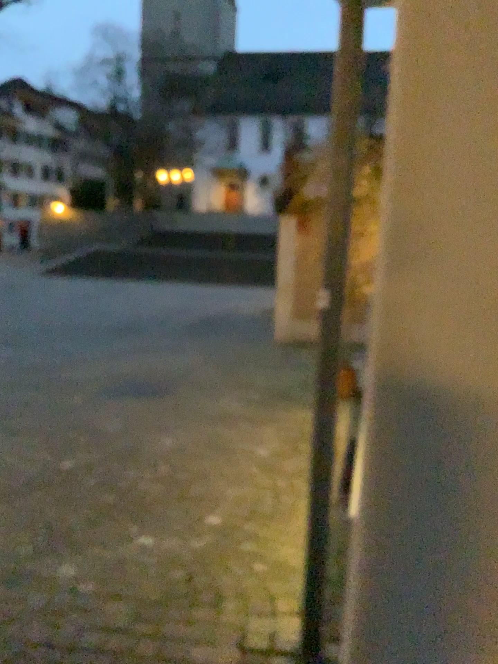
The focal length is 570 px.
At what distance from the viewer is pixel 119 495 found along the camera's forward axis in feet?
11.0

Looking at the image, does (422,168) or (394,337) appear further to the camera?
(394,337)

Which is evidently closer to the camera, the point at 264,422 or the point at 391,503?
the point at 391,503

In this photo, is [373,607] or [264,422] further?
[264,422]

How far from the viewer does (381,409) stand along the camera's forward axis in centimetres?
76

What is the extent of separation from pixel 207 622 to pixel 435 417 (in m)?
1.79

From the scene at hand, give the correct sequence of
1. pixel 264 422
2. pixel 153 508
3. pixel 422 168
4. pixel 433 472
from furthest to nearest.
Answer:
pixel 264 422 > pixel 153 508 > pixel 433 472 > pixel 422 168

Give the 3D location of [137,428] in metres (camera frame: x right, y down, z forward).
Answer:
(-0.91, 0.85, 4.68)

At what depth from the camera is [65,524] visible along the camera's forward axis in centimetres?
300

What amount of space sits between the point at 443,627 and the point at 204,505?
2564mm

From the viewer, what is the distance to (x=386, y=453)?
2.48 ft

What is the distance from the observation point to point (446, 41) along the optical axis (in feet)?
2.12

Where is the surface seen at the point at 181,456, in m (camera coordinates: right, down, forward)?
(-0.46, 0.92, 4.00)

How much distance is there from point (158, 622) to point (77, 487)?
4.86 feet

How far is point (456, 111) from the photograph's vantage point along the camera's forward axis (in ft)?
2.13

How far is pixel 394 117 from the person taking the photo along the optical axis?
0.70m

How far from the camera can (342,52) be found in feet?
4.27

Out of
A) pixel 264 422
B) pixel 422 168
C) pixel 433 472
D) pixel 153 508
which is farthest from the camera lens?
pixel 264 422

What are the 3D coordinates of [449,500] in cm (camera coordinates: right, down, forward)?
(26, 22, 73)

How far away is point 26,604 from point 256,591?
0.94m

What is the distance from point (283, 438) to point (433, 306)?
3.73 m

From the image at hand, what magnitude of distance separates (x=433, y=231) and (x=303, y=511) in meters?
2.62

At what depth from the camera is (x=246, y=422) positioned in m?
4.74
